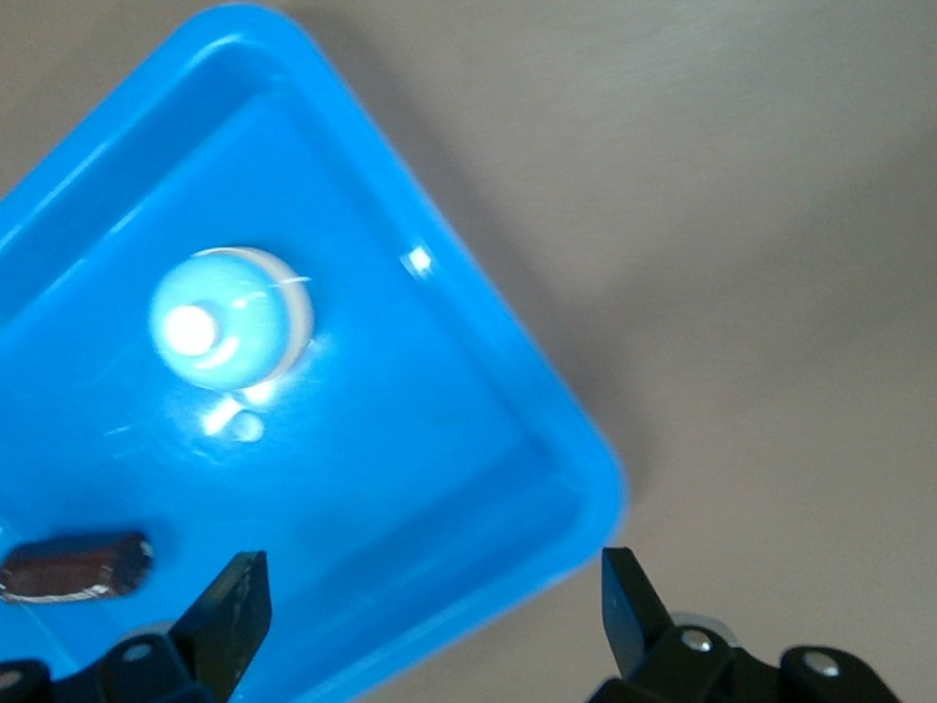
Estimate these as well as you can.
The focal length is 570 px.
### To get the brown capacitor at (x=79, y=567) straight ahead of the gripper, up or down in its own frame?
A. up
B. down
B

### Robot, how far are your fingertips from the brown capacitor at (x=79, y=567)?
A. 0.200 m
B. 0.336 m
A

